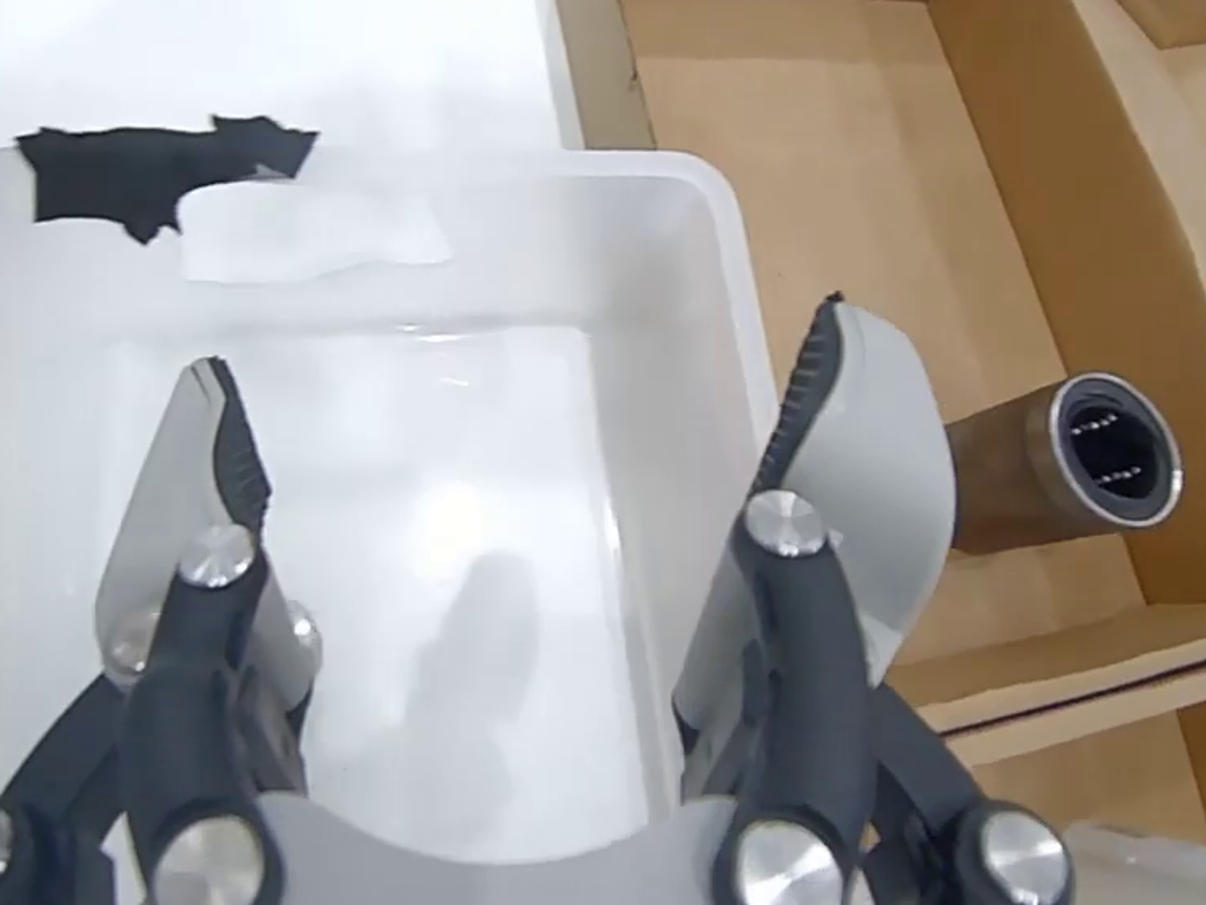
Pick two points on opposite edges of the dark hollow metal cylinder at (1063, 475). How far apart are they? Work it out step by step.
Actual size ~ 5.0 cm
Edges: (1051, 386), (1073, 538)
Apparent size = sqrt((1073 - 1051)**2 + (538 - 386)**2) = 154 px
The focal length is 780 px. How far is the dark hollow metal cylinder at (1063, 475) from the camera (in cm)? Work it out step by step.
Distance = focal length * actual size / apparent size = 780 * 5.0 / 154 = 25.3 cm
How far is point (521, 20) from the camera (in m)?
0.346
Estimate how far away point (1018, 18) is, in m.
0.347
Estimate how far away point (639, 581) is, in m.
0.267
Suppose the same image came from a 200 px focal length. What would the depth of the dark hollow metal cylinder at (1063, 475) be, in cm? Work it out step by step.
Distance = focal length * actual size / apparent size = 200 * 5.0 / 154 = 6.5 cm
